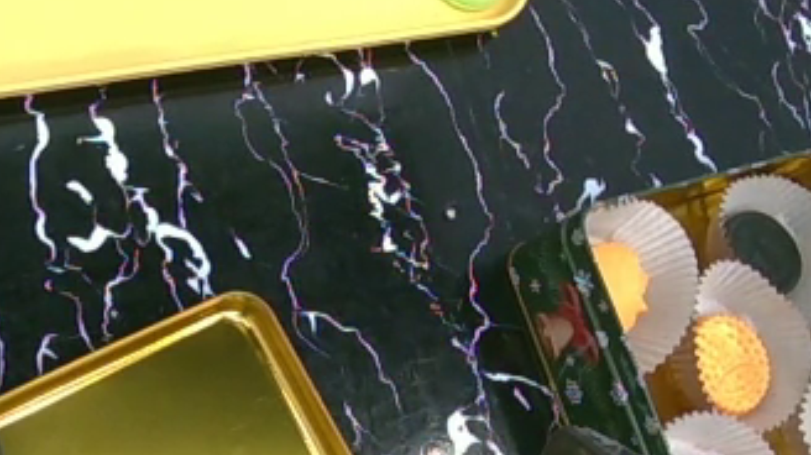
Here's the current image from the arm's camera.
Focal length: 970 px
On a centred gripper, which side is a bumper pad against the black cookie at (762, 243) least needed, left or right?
left
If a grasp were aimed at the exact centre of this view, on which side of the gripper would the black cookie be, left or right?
right
